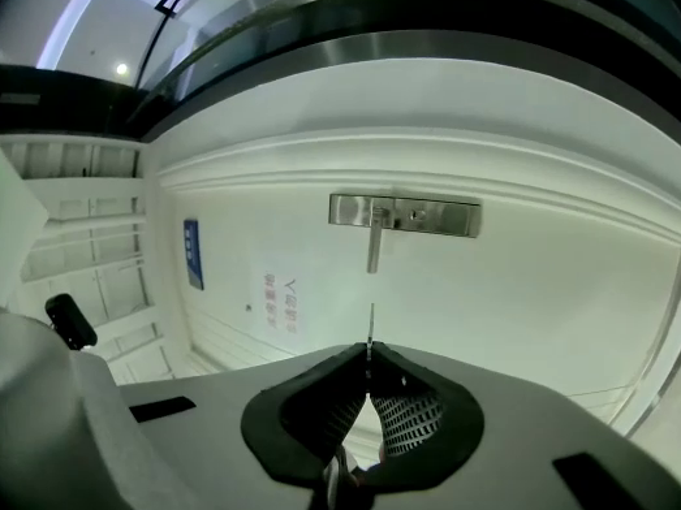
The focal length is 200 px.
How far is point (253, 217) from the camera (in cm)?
52.9
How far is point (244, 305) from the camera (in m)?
0.593
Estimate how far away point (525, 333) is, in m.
0.351
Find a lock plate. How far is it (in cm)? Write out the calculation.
Position in the image: (405, 216)
Edge pixels: (328, 209), (481, 220)
Size in pixels = √((481 - 328)² + (220 - 209)²) = 153 px
Actual size ≈ 33.2 cm
Distance = focal length · actual size / size in pixels = 200 · 33.2 / 153 = 43.4 cm
